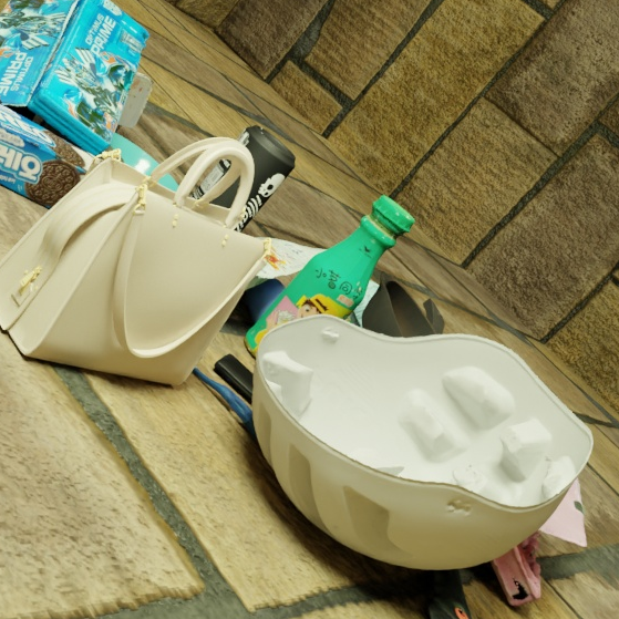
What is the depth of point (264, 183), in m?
1.270
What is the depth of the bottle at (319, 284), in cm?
103.3
